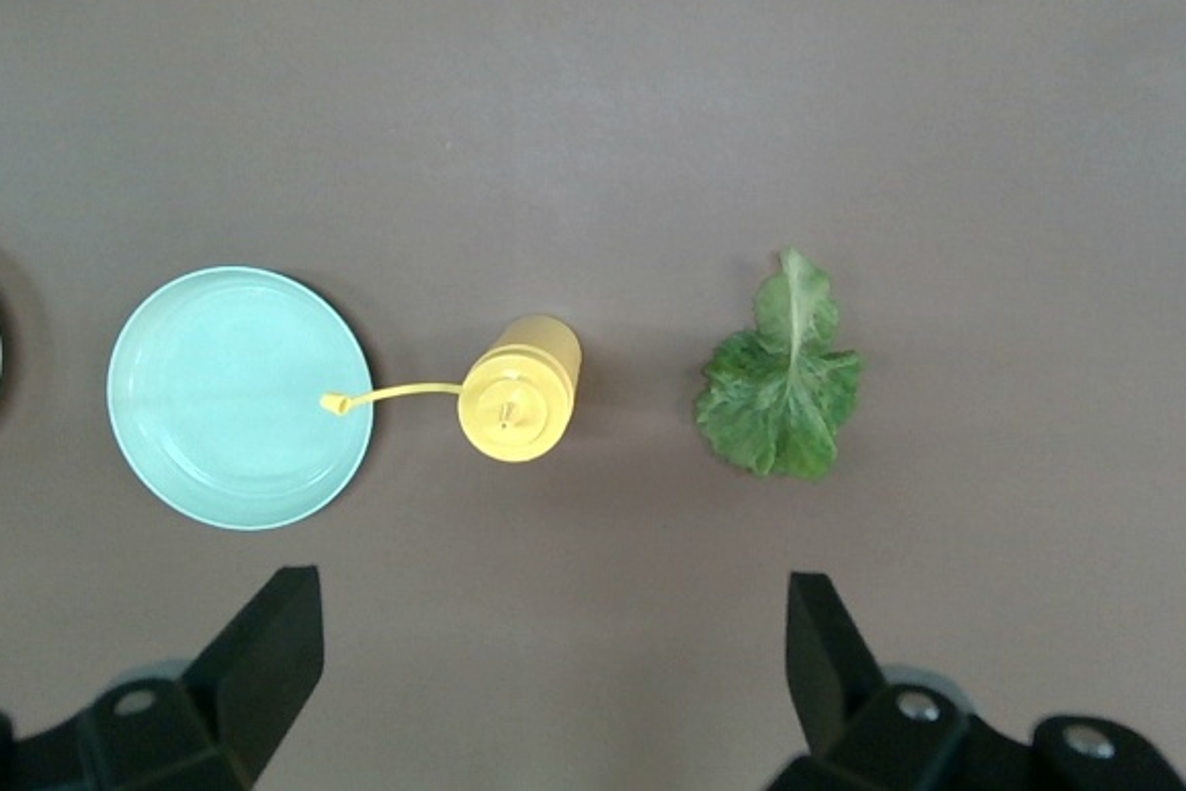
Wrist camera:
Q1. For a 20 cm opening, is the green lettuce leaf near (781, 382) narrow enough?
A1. Yes.

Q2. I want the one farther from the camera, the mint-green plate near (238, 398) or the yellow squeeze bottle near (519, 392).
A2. The mint-green plate is further.

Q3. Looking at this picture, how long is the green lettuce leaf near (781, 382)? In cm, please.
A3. Probably 16.0 cm.

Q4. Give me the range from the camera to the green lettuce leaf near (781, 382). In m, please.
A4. It's roughly 0.584 m from the lens.

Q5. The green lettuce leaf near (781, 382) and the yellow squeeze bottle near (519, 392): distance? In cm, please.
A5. Approximately 23.5 cm.

